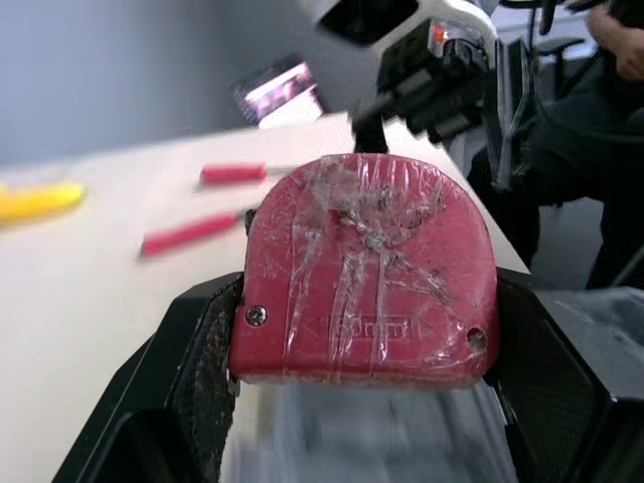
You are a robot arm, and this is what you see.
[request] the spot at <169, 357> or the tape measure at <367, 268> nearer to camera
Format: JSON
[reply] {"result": "spot at <169, 357>"}
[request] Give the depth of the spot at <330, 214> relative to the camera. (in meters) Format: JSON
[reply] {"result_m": 0.091}
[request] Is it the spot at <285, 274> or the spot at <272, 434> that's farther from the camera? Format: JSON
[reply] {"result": "spot at <272, 434>"}
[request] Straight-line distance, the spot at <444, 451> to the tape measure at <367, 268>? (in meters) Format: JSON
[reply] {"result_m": 0.162}
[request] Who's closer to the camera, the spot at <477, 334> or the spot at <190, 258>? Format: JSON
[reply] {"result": "spot at <477, 334>"}
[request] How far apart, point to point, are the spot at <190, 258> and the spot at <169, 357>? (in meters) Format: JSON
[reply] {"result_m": 0.342}
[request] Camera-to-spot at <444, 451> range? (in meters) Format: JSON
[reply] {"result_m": 0.200}
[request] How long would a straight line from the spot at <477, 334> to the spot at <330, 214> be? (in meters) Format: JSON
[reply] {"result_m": 0.040}
